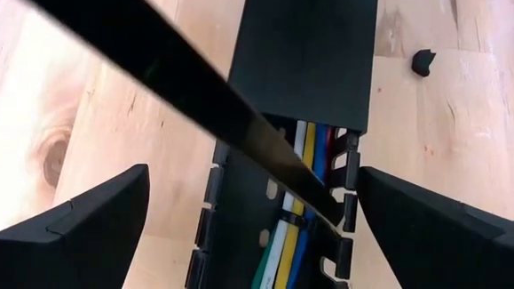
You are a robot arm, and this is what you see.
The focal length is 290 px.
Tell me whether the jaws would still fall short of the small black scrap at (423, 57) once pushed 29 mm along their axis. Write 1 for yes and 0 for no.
1
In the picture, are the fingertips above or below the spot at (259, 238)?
The fingertips appear above the spot at (259, 238) in the picture.
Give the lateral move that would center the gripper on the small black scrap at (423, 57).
92 mm right or so.
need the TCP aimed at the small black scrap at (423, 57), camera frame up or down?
I'd say up.
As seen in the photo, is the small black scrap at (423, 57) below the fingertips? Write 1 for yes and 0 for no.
0.
